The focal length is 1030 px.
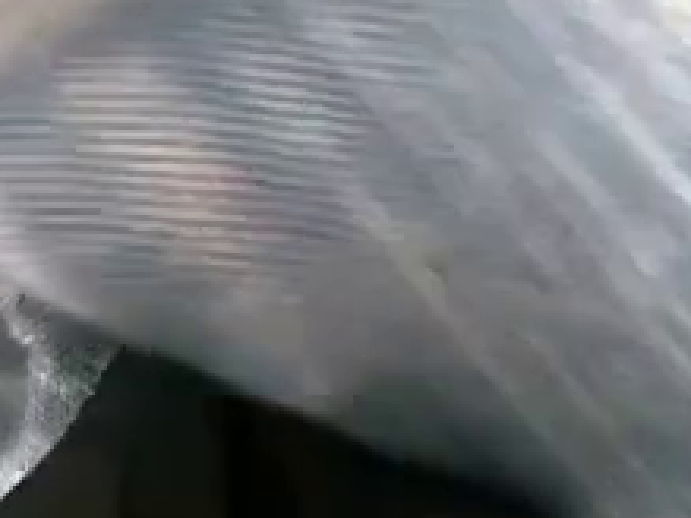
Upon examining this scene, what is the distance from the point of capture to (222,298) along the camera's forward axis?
0.081 m

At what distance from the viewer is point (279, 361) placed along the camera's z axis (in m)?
0.083

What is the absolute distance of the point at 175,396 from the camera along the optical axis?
0.078 metres

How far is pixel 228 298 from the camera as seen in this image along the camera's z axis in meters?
0.081

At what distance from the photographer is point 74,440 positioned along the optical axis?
0.069 m
